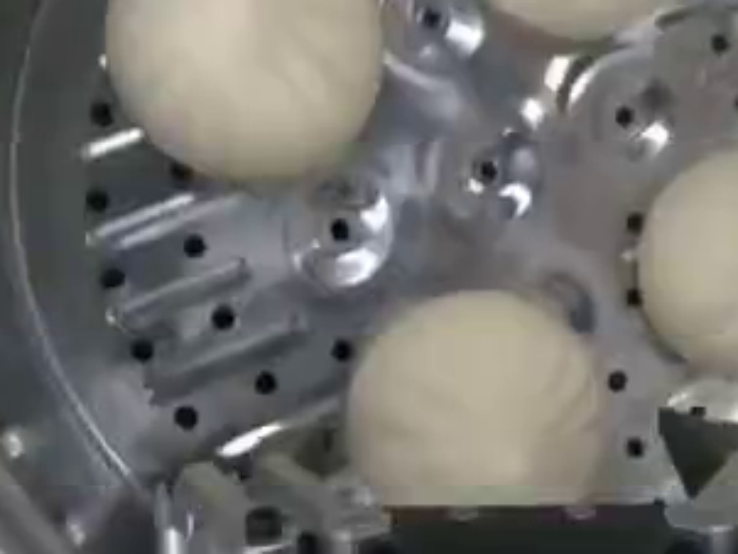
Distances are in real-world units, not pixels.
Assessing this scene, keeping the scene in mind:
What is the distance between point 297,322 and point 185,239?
41 mm

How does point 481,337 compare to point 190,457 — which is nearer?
point 481,337

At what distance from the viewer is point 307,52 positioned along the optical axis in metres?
0.204

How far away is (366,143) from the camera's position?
249 millimetres

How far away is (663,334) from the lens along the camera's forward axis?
250mm

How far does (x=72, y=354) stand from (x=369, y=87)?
114 millimetres

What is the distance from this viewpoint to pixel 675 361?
0.838ft

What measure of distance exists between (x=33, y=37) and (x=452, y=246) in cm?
13.3

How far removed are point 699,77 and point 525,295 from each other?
94 mm

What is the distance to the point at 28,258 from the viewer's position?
0.771 feet

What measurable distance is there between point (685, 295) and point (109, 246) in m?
0.173

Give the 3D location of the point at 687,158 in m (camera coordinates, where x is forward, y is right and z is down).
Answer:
(0.253, 0.106, -0.039)

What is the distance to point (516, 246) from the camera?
25.2cm

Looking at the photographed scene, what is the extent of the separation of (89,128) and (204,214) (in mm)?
41

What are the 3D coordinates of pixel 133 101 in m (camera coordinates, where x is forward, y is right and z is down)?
(0.217, -0.061, -0.046)

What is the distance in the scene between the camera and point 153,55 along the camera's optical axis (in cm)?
20.5

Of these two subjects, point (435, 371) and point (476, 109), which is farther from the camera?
point (476, 109)

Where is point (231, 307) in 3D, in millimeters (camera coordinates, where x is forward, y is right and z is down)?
(247, -40, 9)

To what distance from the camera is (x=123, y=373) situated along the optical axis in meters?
0.243

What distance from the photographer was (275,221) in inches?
9.72

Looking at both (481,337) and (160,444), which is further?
(160,444)
